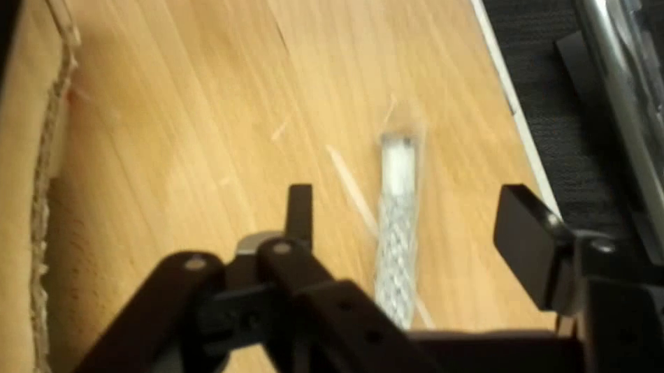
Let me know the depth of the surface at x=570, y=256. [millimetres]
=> 130 mm
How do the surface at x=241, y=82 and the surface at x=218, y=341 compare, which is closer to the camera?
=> The surface at x=218, y=341
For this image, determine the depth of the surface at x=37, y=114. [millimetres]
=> 182 mm
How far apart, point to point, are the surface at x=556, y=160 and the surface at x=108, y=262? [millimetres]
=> 897 mm
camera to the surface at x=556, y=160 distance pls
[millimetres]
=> 967 mm
